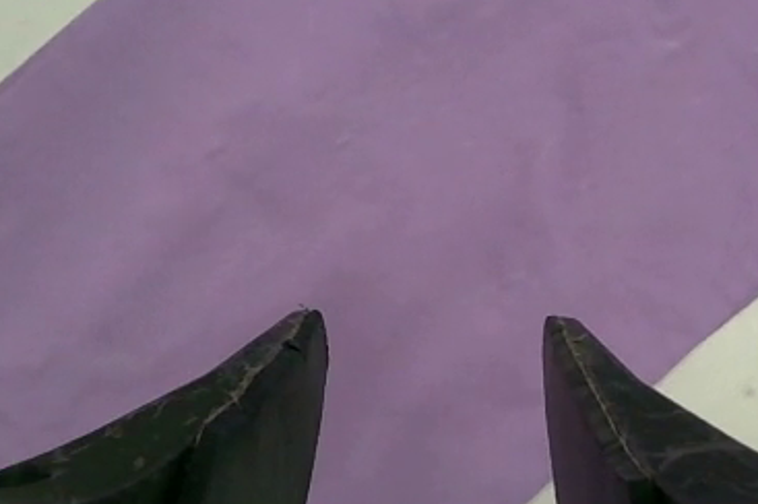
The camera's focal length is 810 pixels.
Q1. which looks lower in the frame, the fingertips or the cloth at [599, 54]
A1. The fingertips.

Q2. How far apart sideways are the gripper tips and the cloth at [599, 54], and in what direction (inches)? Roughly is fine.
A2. Right by 2 in.

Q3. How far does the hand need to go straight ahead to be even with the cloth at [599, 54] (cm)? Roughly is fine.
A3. Approx. 11 cm.

